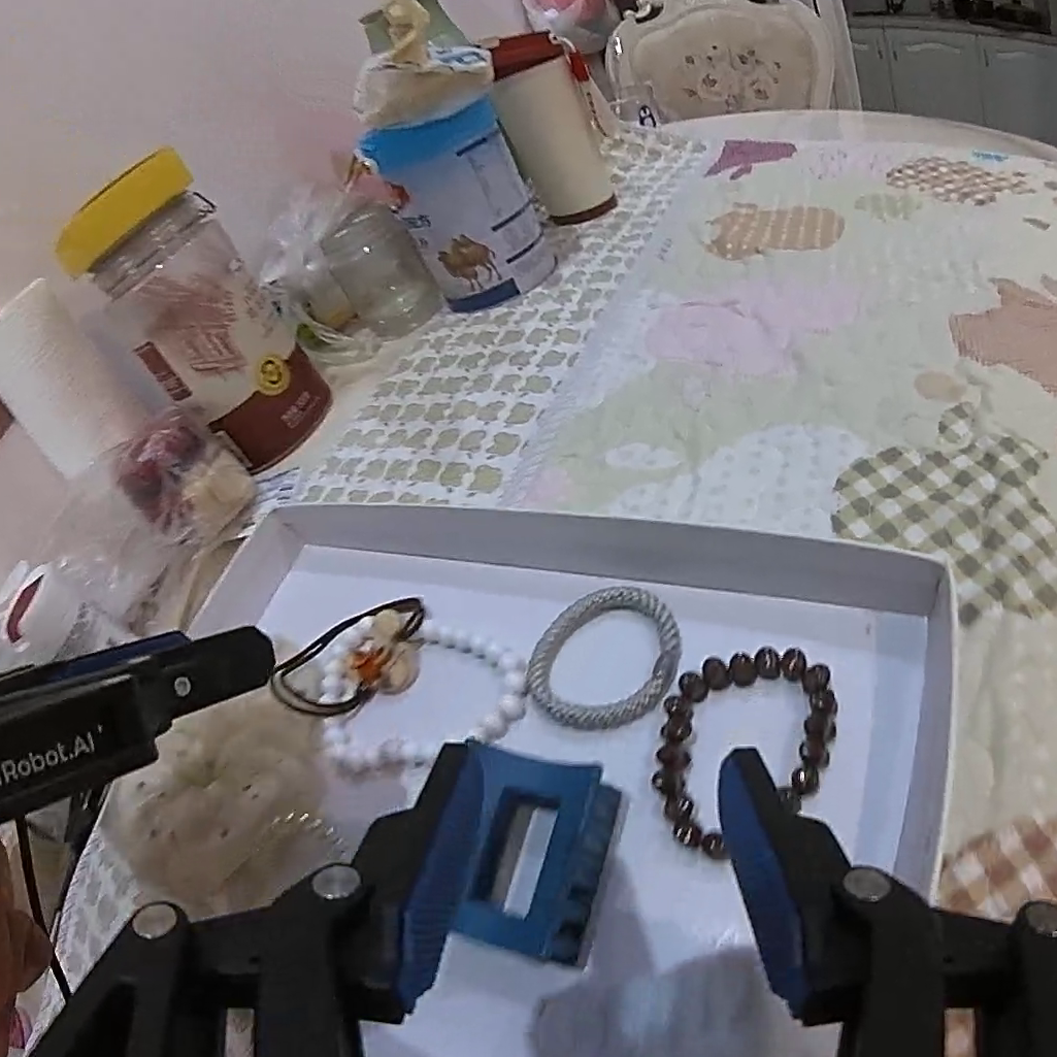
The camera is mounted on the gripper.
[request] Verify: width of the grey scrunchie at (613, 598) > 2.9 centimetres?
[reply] Yes.
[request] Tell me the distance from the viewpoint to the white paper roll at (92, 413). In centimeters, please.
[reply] 33.7 centimetres.
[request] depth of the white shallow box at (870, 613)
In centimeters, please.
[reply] 21.5 centimetres.
